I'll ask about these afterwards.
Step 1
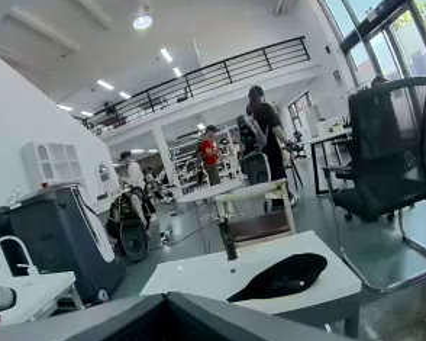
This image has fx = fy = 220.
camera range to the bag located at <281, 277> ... 0.6 meters
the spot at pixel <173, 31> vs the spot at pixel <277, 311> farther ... the spot at pixel <173, 31>
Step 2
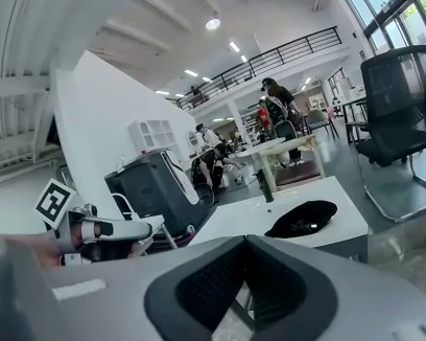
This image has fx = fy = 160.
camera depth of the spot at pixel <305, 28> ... 4.3 meters
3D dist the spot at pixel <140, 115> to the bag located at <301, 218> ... 4.1 meters
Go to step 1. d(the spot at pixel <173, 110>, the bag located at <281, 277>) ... 6.4 meters
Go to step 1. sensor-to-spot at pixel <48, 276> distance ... 1.1 meters
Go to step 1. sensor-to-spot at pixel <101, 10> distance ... 4.7 meters
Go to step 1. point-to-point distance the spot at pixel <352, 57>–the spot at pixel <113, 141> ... 7.1 meters
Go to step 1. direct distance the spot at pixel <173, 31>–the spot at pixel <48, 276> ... 6.9 meters
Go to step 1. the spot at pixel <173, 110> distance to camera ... 6.5 meters
